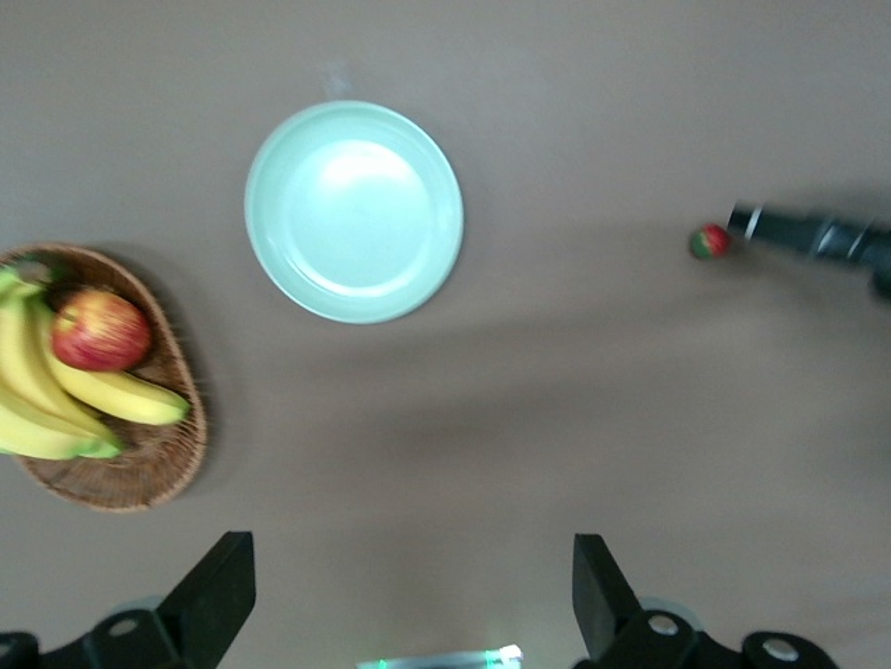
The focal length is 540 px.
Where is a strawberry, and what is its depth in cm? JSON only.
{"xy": [709, 244], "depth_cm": 52.4}
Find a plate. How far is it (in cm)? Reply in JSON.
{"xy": [355, 209], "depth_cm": 51.2}
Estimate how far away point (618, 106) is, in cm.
49.2
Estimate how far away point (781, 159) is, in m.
0.506
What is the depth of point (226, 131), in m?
0.497
